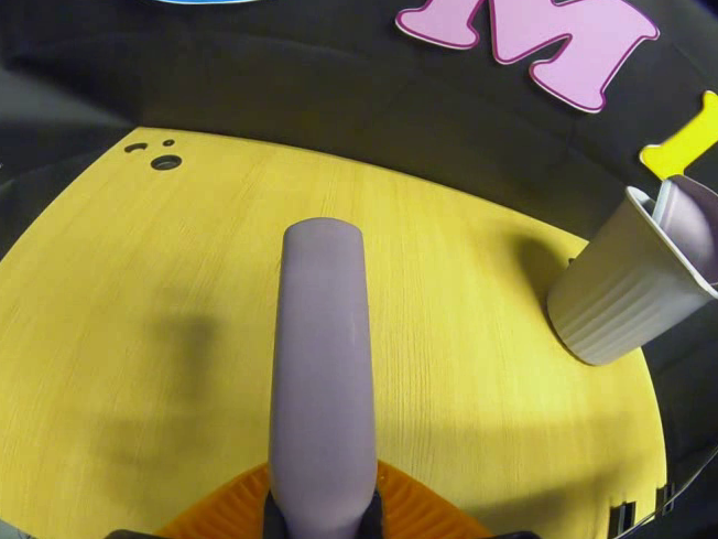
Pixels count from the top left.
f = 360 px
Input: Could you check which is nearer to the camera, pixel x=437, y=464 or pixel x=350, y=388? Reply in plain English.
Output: Between pixel x=437, y=464 and pixel x=350, y=388, the one that comes first in depth is pixel x=350, y=388.
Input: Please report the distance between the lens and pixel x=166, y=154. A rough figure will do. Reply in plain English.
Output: Pixel x=166, y=154 sits 53 cm from the camera.
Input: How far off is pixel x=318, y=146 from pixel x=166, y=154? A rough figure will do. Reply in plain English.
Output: The straight-line distance between pixel x=166, y=154 and pixel x=318, y=146 is 28 cm.
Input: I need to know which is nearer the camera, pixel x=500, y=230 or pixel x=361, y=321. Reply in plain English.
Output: Of pixel x=500, y=230 and pixel x=361, y=321, nearest the camera position is pixel x=361, y=321.
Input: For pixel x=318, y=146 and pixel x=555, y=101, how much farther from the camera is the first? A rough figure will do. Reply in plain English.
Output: Pixel x=318, y=146 is more remote from the camera than pixel x=555, y=101 by 16 cm.
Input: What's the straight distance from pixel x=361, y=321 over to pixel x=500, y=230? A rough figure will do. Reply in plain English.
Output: Measured in 3D, the distance from pixel x=361, y=321 to pixel x=500, y=230 is 60 cm.
